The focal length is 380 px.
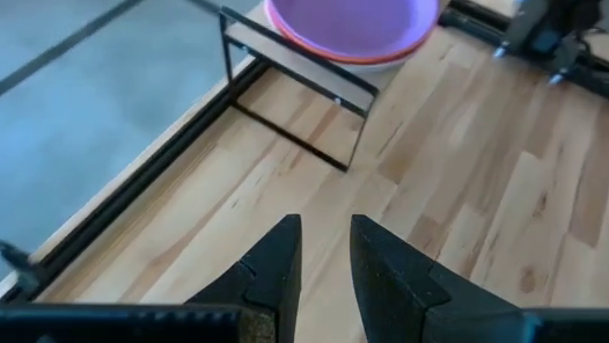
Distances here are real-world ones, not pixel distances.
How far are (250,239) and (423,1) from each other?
1.149ft

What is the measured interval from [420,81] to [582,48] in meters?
0.300

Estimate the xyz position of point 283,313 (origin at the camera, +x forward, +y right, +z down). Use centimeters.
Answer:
(6.1, -0.4, 2.3)

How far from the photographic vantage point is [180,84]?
171.2 cm

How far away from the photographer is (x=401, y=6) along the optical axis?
434mm

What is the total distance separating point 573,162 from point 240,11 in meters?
1.832

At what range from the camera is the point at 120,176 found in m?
0.486

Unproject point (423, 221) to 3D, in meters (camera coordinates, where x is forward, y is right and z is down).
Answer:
(0.509, 0.160, 0.068)

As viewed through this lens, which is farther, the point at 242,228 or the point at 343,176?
the point at 343,176

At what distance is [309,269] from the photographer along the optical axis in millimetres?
462

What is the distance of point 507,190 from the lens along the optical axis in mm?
547

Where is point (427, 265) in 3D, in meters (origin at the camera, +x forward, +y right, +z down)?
(0.074, 0.024, 0.019)

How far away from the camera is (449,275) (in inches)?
2.78

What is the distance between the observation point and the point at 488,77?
664 mm

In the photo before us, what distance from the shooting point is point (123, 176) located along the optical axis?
1.591 ft

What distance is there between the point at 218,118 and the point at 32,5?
2.004 meters

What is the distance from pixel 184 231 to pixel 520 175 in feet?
1.601

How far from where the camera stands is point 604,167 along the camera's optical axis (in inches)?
23.09

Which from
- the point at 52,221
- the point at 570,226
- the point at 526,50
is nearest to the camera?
the point at 570,226

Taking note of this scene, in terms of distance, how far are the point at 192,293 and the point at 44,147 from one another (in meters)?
1.416

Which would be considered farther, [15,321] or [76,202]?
[76,202]

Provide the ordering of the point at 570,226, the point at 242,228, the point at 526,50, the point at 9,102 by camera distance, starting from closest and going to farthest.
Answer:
the point at 242,228 < the point at 570,226 < the point at 526,50 < the point at 9,102

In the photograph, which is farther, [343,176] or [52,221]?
[52,221]
